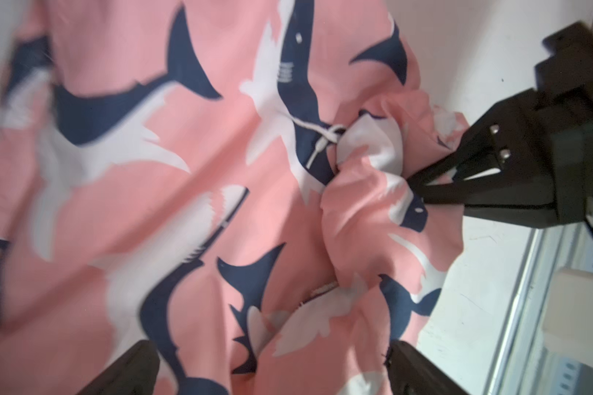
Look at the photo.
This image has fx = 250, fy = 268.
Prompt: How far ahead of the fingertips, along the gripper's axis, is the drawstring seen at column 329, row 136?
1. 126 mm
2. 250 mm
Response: 1

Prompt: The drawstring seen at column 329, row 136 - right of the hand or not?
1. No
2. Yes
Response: 2

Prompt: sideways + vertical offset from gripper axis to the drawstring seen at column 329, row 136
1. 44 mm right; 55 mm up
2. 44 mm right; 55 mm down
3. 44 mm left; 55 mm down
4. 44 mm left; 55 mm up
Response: 1

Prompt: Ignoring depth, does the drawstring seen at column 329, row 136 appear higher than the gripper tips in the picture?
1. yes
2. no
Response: 1

